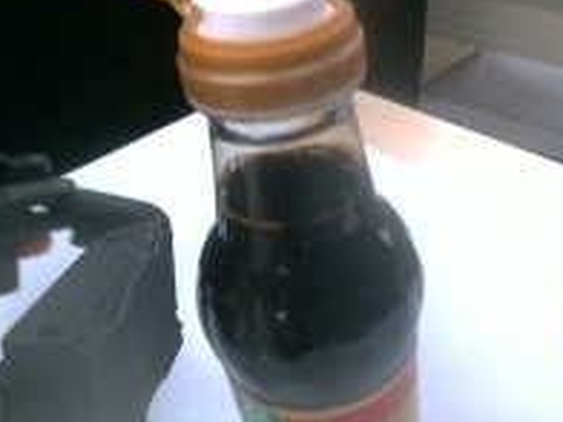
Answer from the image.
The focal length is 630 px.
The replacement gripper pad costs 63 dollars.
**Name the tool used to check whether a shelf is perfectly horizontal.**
A spirit level

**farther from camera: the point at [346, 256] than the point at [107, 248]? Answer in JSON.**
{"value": true}

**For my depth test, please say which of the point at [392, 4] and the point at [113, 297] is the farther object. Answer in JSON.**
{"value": "point at [392, 4]"}

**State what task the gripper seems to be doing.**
Reaching for a bottle

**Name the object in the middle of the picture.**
It is a bottle of dark liquid with an orange-brown and white cap.

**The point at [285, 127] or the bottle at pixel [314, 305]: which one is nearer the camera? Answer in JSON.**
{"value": "point at [285, 127]"}

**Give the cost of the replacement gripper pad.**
63 dollars

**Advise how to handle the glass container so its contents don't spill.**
Keep it upright and grip it firmly.

